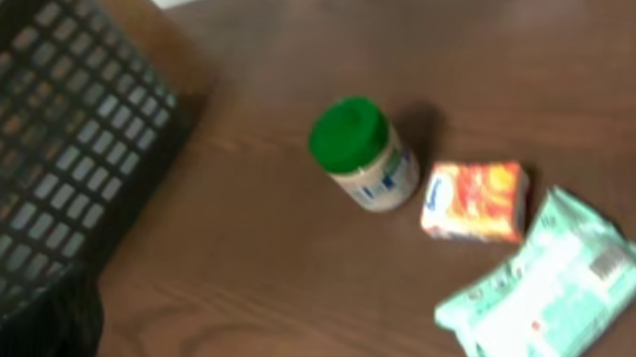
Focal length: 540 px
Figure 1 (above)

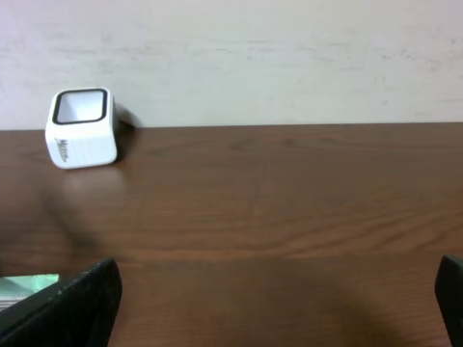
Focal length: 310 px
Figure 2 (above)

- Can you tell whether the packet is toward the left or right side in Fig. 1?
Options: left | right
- right
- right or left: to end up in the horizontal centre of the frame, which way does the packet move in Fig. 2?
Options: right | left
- right
